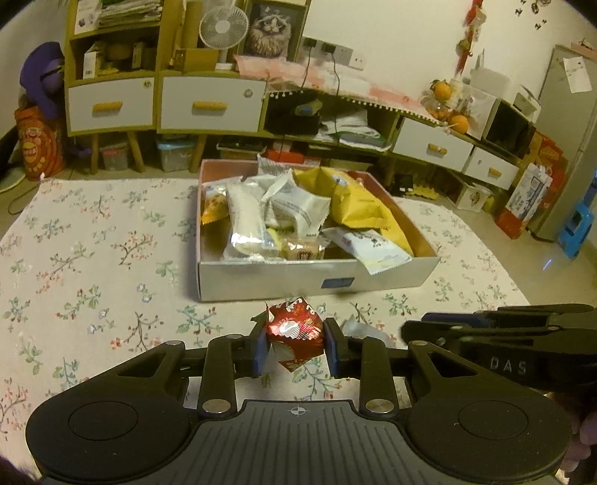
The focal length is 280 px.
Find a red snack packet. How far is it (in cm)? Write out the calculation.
Pixel: (295, 327)
Endpoints: (284, 302), (308, 360)
Size in the image = √((308 - 284)² + (360 - 302)²) = 63 px
Real size ≈ 3.2 cm
Distance from the camera = focal length · real size / size in the image = 280 · 3.2 / 63 = 14.2 cm
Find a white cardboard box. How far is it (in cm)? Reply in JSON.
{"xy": [220, 280], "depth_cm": 22.0}
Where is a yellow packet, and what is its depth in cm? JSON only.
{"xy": [355, 207], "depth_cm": 27.6}
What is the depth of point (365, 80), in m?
0.99
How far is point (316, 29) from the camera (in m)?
0.90
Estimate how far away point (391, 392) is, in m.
0.07
